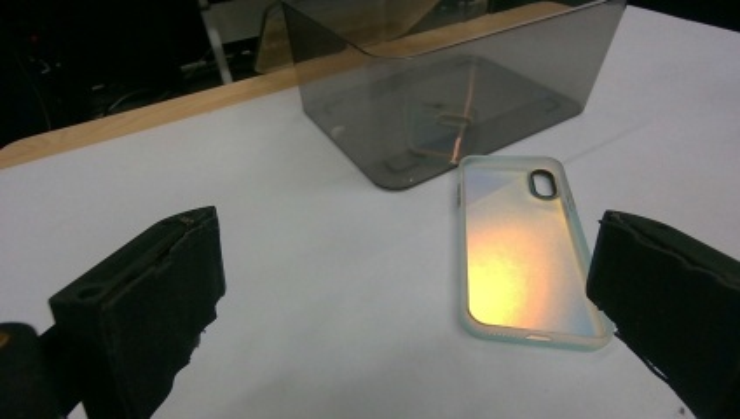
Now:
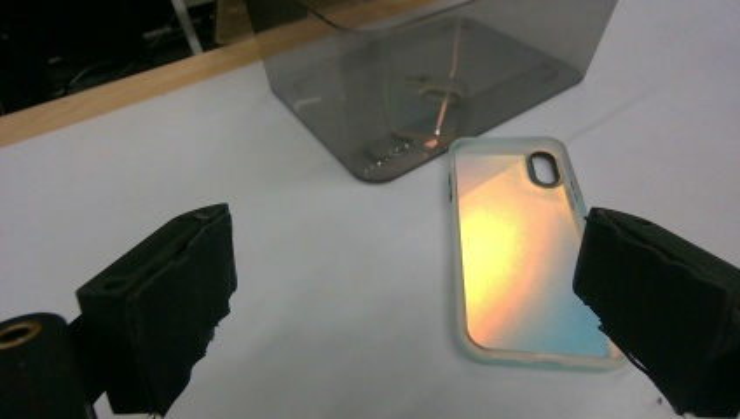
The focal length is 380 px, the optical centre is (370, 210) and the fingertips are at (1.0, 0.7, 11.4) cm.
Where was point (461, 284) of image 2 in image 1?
[465, 274]
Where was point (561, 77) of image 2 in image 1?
[562, 109]
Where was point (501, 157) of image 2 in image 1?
[505, 173]
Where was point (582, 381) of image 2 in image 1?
[570, 357]
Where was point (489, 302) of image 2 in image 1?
[490, 289]
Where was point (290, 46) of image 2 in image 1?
[326, 74]
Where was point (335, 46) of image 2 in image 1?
[366, 75]
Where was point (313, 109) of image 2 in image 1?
[341, 128]
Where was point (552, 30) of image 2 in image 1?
[552, 67]
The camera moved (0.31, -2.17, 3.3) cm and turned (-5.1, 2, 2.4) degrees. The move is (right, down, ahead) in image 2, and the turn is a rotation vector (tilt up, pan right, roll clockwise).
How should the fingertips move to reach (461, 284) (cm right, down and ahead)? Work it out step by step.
Match in image 1: (465, 274)
Lens distortion: small
Corrected for the turn = (465, 274) rotated by (5.1, -2, -2.4) degrees = (452, 236)
Disparity in y = 236 - 284 = -48 px
Pixels from centre = 236 - 210 = 26 px
Depth = (focal length × move down - pixels from centre × move ahead) / disparity = (380 × (-2.17) - 26 × 3.3) / (-48) = (-824.6 - 85.8) / (-48) = -910.4 / (-48) = 19.0 cm
Right of the camera = (x - centre x) × depth / focal length = (461 - 370) × 19.0 / 380 = 4.5 cm
Down from the camera = (y - centre y) × depth / focal length = (284 - 210) × 19.0 / 380 = 3.7 cm
From the fingertips = (right, down, depth) - fingertips = (4.5, 3.7, 19.0) - (1.0, 0.7, 11.4) = (3.5, 3.0, 7.6) cm
Between the fingers? no
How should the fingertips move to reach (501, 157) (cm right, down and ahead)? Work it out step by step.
Match in image 1: (505, 173)
Lens distortion: small
Corrected for the turn = (505, 173) rotated by (5.1, -2, -2.4) degrees = (490, 134)
Disparity in y = 134 - 157 = -23 px
Pixels from centre = 134 - 210 = -76 px
Depth = (focal length × move down - pixels from centre × move ahead) / disparity = (380 × (-2.17) - (-76) × 3.3) / (-23) = (-824.6 - (-250.8)) / (-23) = -573.8 / (-23) = 24.9 cm
Right of the camera = (x - centre x) × depth / focal length = (501 - 370) × 24.9 / 380 = 8.6 cm
Down from the camera = (y - centre y) × depth / focal length = (157 - 210) × 24.9 / 380 = -3.5 cm
From the fingertips = (right, down, depth) - fingertips = (8.6, -3.5, 24.9) - (1.0, 0.7, 11.4) = (7.6, -4.2, 13.5) cm
Between the fingers? no
